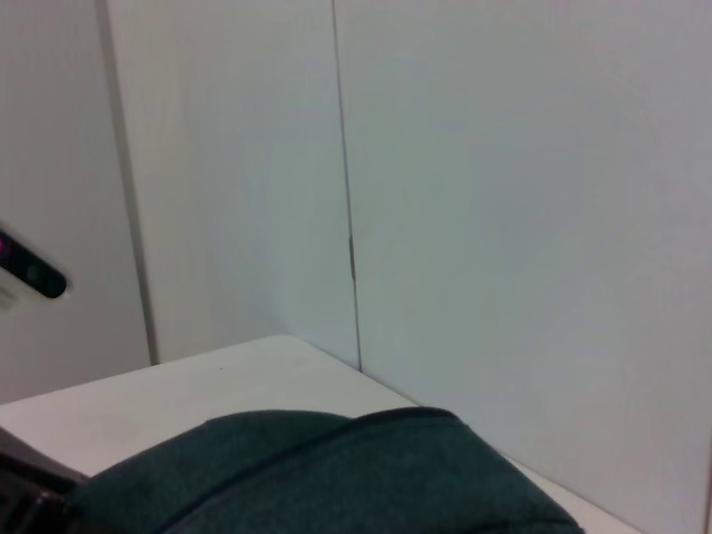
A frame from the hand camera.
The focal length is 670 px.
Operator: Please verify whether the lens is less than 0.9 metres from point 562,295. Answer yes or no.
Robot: Yes.
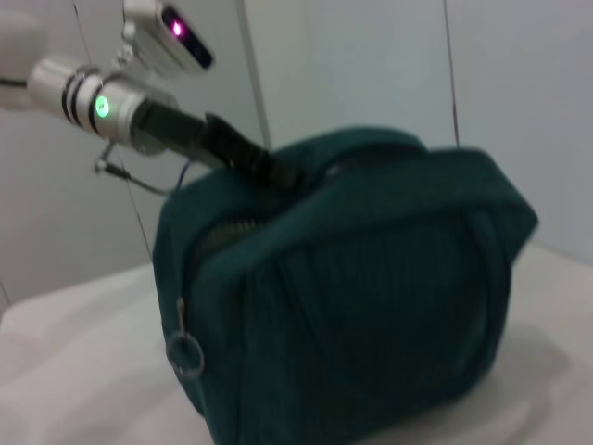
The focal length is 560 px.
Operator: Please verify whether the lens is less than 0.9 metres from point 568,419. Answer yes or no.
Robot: Yes.
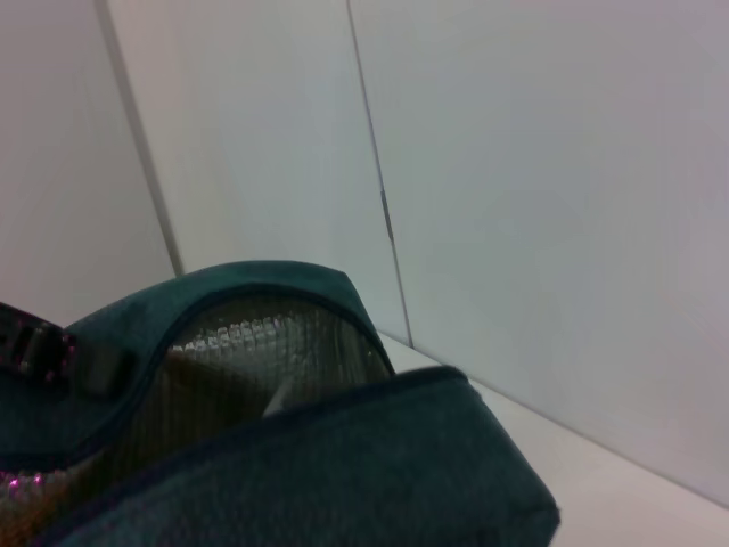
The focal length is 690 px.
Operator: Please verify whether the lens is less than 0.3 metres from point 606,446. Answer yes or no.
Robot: No.
